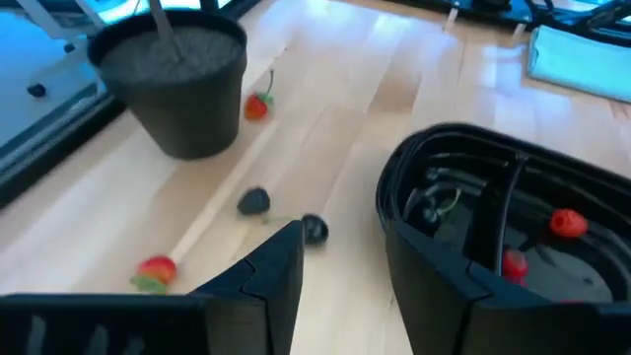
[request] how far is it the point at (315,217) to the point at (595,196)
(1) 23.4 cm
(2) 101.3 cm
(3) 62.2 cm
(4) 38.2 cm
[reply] (1)
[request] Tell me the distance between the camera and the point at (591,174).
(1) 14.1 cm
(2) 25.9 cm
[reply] (2)
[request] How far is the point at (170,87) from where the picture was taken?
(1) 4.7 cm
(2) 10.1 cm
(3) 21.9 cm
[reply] (3)
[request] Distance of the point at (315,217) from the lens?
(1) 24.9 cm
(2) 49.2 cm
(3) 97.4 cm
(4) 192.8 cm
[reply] (1)
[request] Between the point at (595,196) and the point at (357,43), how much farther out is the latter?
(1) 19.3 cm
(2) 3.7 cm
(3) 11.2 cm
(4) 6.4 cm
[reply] (1)
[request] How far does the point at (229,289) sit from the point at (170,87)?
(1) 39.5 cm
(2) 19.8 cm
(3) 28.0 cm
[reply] (2)
